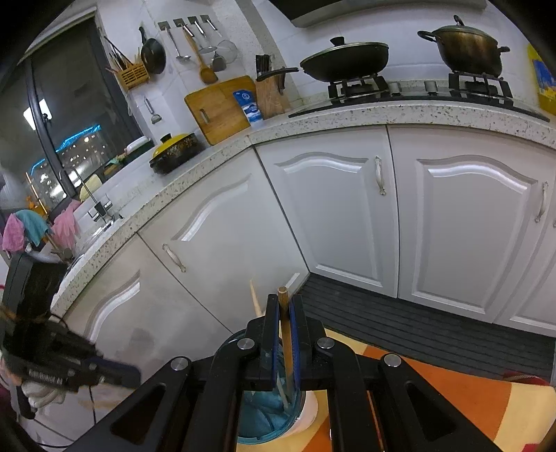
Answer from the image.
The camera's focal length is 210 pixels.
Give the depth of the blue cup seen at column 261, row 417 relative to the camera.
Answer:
0.176 metres
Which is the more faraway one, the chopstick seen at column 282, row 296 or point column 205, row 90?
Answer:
Point column 205, row 90
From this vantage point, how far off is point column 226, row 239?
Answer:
0.681 metres
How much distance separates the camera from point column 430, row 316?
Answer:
0.672 metres
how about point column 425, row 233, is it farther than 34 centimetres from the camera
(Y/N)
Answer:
Y
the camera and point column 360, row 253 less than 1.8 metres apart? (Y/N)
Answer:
Y
